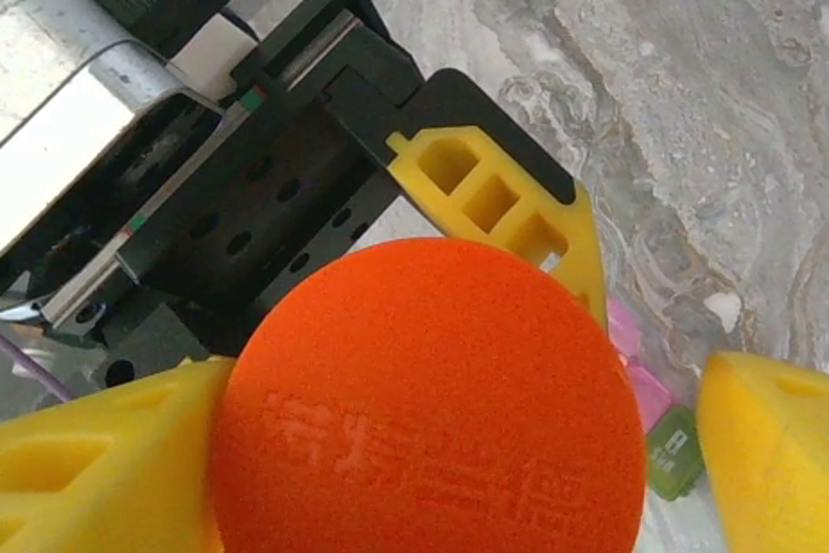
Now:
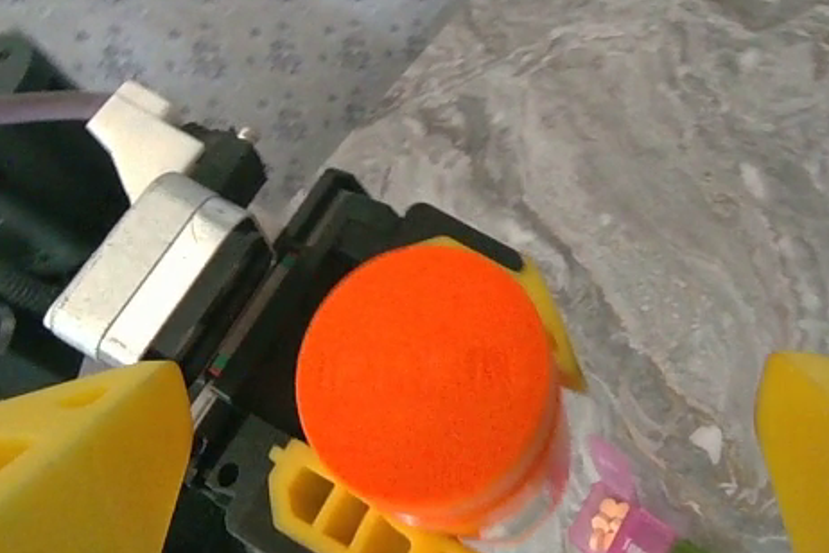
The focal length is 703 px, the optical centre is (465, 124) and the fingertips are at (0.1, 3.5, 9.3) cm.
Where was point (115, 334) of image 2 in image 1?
out of view
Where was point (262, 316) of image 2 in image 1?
[202, 168]
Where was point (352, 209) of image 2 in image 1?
[355, 53]
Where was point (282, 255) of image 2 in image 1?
[243, 91]
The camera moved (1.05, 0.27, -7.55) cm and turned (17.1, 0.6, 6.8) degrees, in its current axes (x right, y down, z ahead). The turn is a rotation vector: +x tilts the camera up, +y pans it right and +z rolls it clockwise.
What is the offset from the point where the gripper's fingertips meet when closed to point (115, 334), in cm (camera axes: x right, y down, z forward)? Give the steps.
In image 1: out of view, so can't triangulate
Depth by eye: about 14.2 cm
Right of the camera = (x - centre x) * depth / focal length = (115 - 465) * 14.2 / 703 = -7.1 cm
Down from the camera = (y - centre y) * depth / focal length = (334 - 124) * 14.2 / 703 = 4.2 cm
From the fingertips = (right, down, depth) - fingertips = (-7.1, 4.2, 14.2) - (0.1, 3.5, 9.3) = (-7.2, 0.7, 4.9) cm
Between the fingers? no
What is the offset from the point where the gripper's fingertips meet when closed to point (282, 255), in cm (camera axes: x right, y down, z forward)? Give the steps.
In image 1: (243, 91)
Lens distortion: small
Corrected for the turn = (243, 91) rotated by (-17.1, -0.6, -6.8) degrees = (237, 333)
Parallax in y = 333 - 255 = 78 px
Pixels from centre = 333 - 124 = 209 px
Depth = (focal length * move down - pixels from centre * move ahead) / parallax = (703 * 0.27 - 209 * (-7.55)) / 78 = (189.81 - (-1577.95)) / 78 = 1767.76 / 78 = 22.7 cm
Right of the camera = (x - centre x) * depth / focal length = (282 - 465) * 22.7 / 703 = -5.9 cm
Down from the camera = (y - centre y) * depth / focal length = (255 - 124) * 22.7 / 703 = 4.2 cm
From the fingertips = (right, down, depth) - fingertips = (-5.9, 4.2, 22.7) - (0.1, 3.5, 9.3) = (-6.0, 0.7, 13.4) cm
Between the fingers? no
